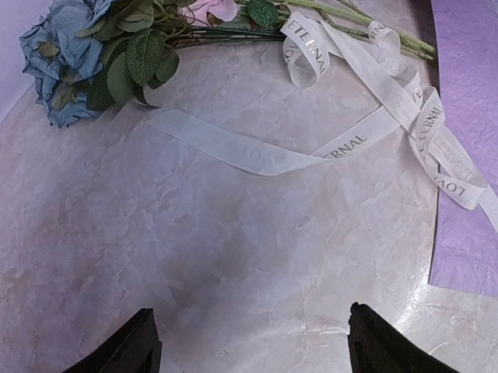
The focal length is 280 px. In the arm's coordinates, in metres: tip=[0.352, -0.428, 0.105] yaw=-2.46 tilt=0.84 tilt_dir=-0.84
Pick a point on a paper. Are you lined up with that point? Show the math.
Paper: at (465, 250)
Where the gripper would land, going straight down: (261, 308)
Offset right in the picture ≈ 0.177 m
Offset up in the picture ≈ 0.024 m
Picture right, in the arm's axes = (cos(yaw), sin(yaw)) = (cos(-2.46), sin(-2.46)) = (-0.777, -0.630)
Picture up, in the arm's axes = (-sin(yaw), cos(yaw)) = (0.630, -0.777)
Move = offset right · picture right + offset up · picture up = 0.177 · (-0.777, -0.630) + 0.024 · (0.630, -0.777) = (-0.122, -0.130) m
Target = tip + move = (0.352, -0.428) + (-0.122, -0.130) = (0.230, -0.558) m
Distance to move = √((-0.122)² + (-0.130)²) = 0.178 m
Lined up (within 0.02 m)? 0.178 ≥ 0.02, so no
